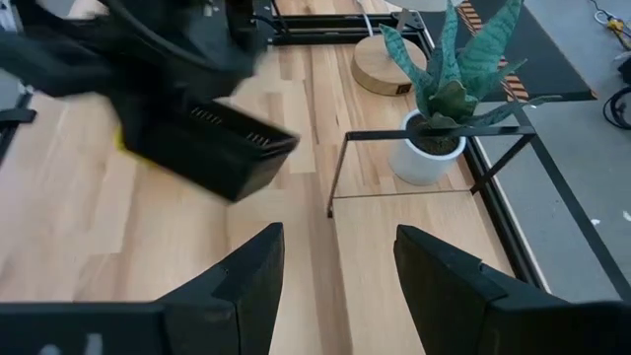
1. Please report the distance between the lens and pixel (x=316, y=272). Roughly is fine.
42 cm
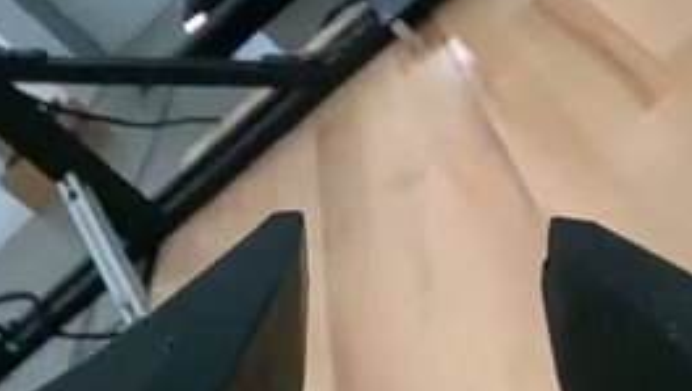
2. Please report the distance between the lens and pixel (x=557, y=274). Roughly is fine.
10 cm
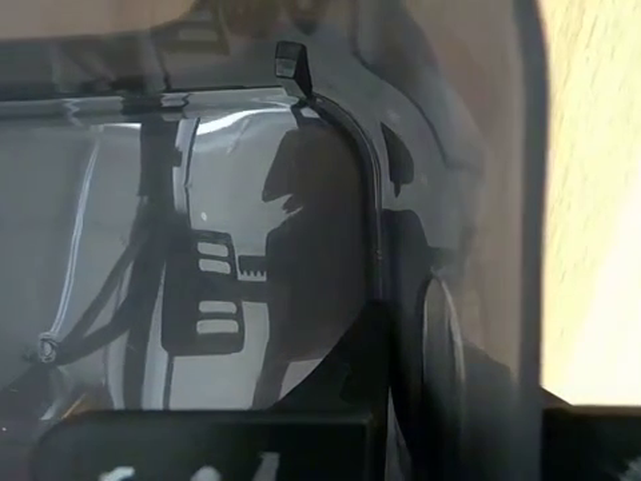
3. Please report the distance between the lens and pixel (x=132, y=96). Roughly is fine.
15 cm
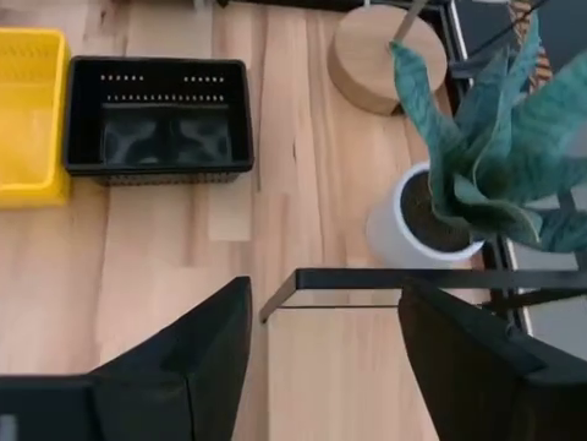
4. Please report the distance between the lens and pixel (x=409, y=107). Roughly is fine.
25 cm
